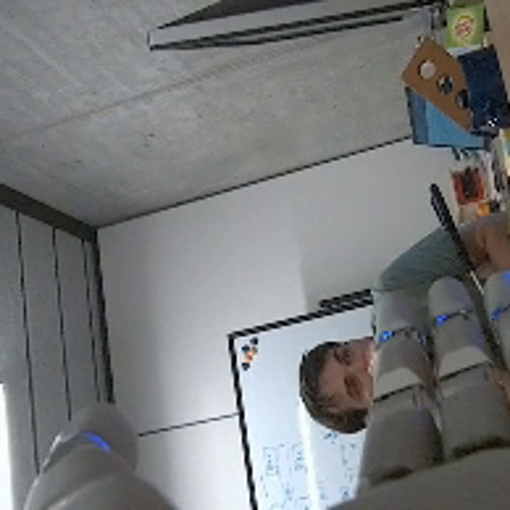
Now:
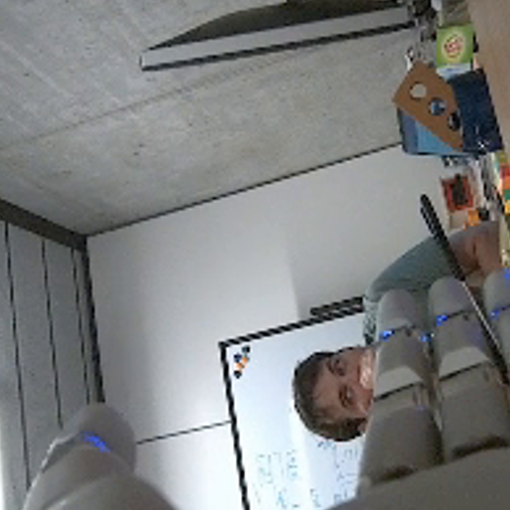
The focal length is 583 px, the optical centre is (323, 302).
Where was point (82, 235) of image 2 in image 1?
[93, 226]
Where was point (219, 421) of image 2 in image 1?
[227, 414]
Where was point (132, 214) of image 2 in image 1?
[143, 206]
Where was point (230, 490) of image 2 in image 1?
[237, 482]
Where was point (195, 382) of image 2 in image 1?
[204, 373]
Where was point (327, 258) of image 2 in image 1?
[336, 250]
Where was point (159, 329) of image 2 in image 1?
[168, 321]
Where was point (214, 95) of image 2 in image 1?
[224, 85]
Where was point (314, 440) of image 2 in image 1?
[320, 431]
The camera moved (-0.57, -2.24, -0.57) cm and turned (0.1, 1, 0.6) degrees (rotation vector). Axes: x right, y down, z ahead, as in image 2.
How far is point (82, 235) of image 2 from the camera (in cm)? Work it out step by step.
Match in image 1: (93, 226)
Lens distortion: small, but non-square pixels can throw off triangulation
Depth ≈ 261.5 cm
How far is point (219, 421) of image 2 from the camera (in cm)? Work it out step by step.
Match in image 1: (227, 414)
Lens distortion: small, but non-square pixels can throw off triangulation
Depth ≈ 238.4 cm
